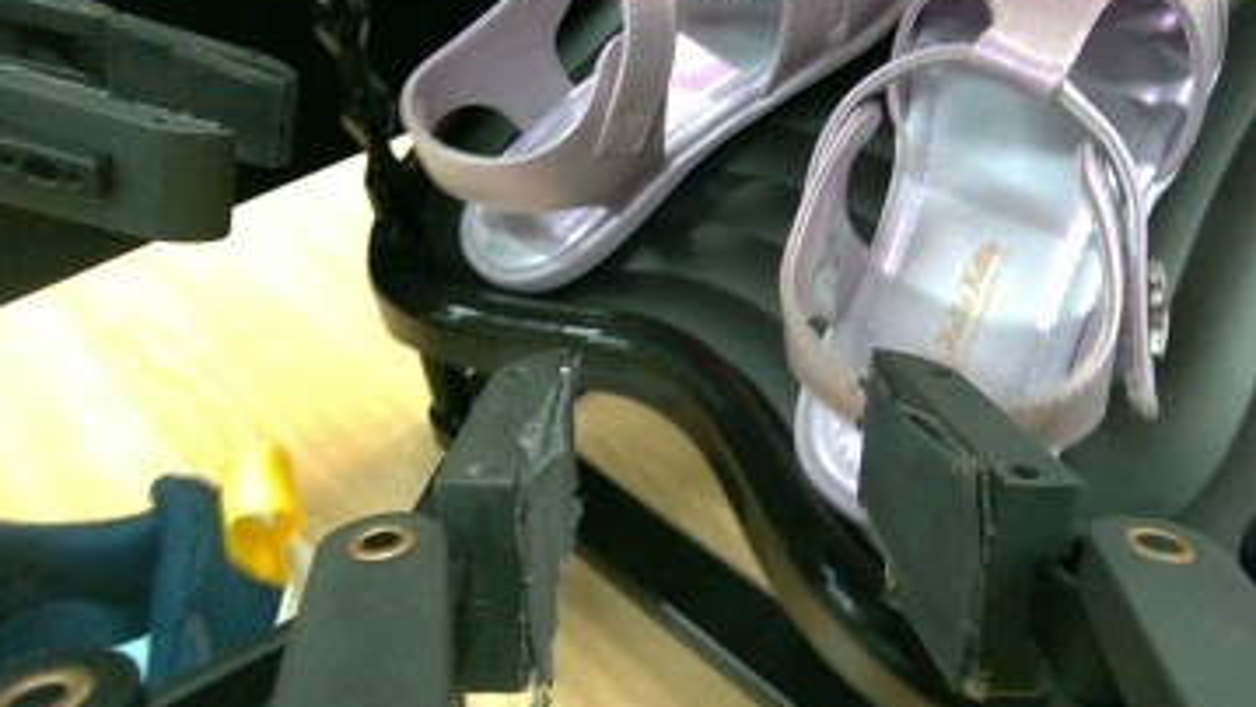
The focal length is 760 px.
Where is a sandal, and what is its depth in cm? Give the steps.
Location: (1047, 169)
Endpoints: (807, 190), (1145, 252)
Size in the image = √((1145 - 807)² + (252 - 190)²) = 344 px
True size ≈ 7.1 cm
Distance = focal length · true size / size in the image = 760 · 7.1 / 344 = 15.7 cm
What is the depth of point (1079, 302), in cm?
15.9
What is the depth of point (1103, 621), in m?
0.064
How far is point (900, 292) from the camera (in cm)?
17.6
